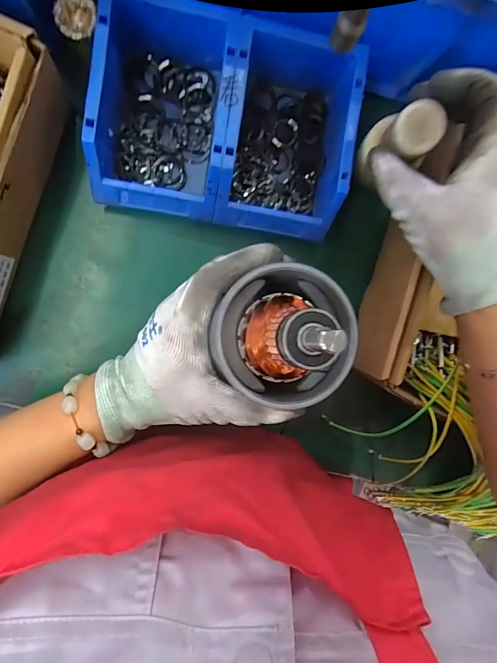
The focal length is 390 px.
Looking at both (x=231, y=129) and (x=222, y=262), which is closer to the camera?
(x=222, y=262)

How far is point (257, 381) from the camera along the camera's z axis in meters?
0.21

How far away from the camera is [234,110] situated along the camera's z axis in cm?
30.9

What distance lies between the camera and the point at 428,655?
6.78 inches

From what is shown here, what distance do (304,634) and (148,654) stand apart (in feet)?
0.23

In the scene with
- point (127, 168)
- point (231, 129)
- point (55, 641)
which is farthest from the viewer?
point (127, 168)

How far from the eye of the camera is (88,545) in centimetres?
16.7

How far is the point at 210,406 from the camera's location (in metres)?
0.24

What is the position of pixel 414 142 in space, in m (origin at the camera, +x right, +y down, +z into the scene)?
(0.104, -0.118, 0.245)

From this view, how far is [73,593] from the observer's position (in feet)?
0.56

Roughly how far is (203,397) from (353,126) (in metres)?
0.25

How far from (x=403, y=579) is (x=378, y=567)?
0.044 ft

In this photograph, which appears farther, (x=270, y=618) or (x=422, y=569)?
(x=422, y=569)

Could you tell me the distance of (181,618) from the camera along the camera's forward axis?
172 millimetres

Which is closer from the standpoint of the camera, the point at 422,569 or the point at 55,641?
the point at 55,641

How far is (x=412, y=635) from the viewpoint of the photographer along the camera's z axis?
0.18 metres

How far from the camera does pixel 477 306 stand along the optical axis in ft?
0.84

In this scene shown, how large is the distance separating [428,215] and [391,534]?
0.652ft

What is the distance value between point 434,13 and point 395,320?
0.778 ft

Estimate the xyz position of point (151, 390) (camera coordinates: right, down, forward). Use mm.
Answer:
(-61, 37, 247)

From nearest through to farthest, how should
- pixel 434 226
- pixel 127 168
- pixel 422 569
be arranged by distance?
1. pixel 422 569
2. pixel 434 226
3. pixel 127 168

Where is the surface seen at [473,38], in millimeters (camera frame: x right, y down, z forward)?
(172, -224, 299)

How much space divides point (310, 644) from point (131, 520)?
0.318ft
